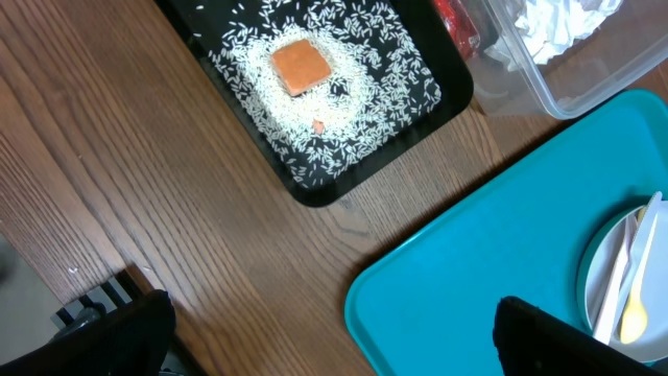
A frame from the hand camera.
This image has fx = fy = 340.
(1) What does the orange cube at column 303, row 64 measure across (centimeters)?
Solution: ~3.9cm
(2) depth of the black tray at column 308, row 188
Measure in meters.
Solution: ~0.317m
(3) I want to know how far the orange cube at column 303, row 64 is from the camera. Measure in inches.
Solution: ~11.1in
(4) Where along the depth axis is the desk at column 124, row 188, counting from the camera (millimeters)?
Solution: ~292mm
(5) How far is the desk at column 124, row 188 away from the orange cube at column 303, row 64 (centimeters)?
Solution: ~18.7cm
